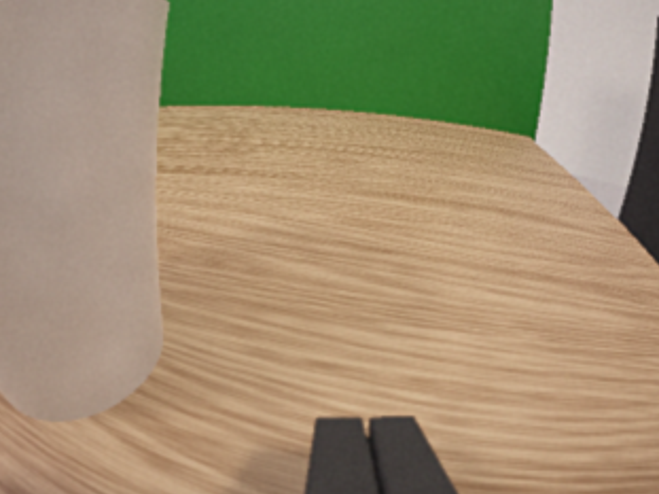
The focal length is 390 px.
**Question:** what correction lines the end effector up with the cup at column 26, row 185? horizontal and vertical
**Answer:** 0.06 m left and 0.06 m up

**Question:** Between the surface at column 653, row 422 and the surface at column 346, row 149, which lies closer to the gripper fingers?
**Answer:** the surface at column 653, row 422

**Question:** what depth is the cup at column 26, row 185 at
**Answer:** 0.05 m

